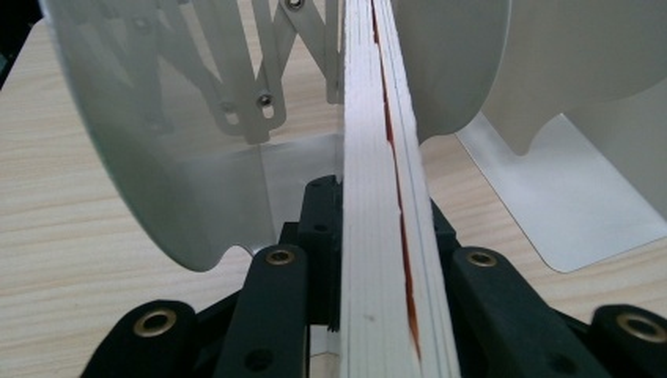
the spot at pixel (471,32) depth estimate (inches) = 4
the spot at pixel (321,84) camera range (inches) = 11
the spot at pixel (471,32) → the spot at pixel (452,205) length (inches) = 5
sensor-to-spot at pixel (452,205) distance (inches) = 8
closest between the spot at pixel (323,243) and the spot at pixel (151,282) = spot at pixel (323,243)
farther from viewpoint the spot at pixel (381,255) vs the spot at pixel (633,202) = spot at pixel (633,202)
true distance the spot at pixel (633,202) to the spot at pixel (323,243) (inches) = 9
